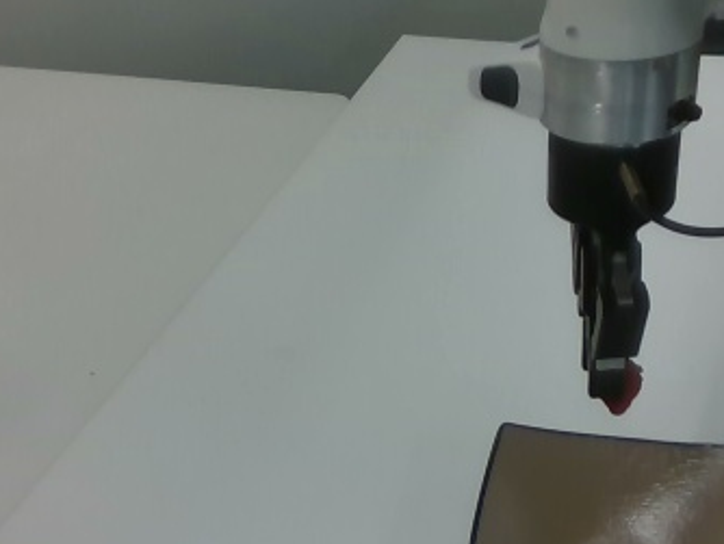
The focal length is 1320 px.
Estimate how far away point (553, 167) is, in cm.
77.4
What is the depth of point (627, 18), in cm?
69.1
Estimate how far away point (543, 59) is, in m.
0.740
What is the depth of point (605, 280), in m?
0.781
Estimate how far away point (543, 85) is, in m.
0.741
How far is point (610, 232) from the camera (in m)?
0.764
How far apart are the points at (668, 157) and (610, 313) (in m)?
0.094
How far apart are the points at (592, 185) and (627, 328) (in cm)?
8.7
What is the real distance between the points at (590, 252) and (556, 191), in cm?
4.5
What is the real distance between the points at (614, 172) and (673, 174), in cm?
3.9
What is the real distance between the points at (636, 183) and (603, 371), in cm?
13.3
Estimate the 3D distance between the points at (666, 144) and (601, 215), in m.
0.054
